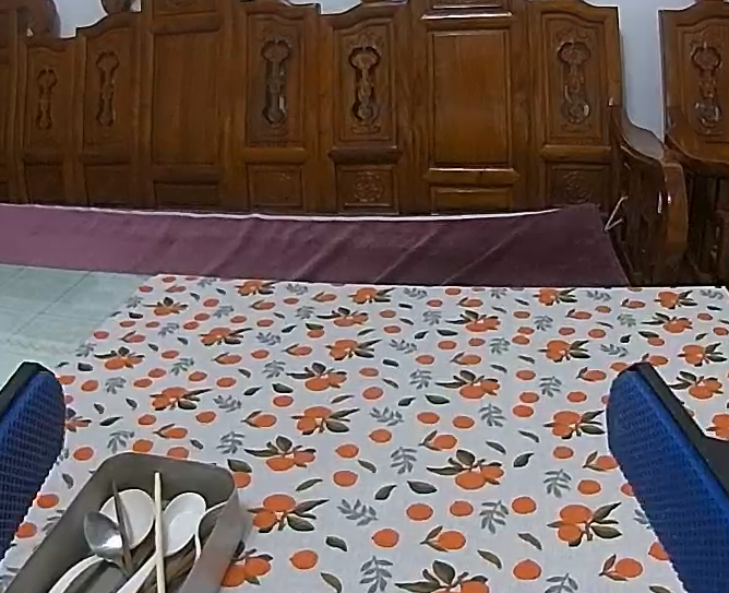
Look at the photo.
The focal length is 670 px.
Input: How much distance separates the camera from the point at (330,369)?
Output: About 75.5cm.
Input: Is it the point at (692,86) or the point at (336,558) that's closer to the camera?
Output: The point at (336,558).
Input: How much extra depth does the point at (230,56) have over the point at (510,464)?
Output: About 96.4cm.
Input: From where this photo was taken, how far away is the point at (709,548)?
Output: About 8.1cm.
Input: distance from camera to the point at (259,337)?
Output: About 82.3cm.
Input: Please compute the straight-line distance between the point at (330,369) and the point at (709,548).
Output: About 68.1cm.
